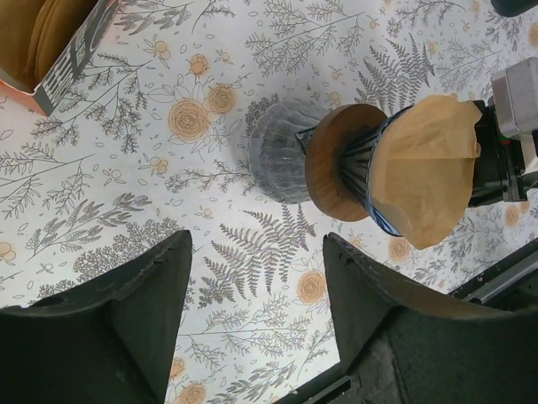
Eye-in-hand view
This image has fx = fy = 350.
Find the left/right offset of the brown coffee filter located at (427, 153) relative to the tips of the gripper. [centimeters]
10.4 centimeters right
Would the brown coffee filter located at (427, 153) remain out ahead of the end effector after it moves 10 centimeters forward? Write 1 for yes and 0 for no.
0
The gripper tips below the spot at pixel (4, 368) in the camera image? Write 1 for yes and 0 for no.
0
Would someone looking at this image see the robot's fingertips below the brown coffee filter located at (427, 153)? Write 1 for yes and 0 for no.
1
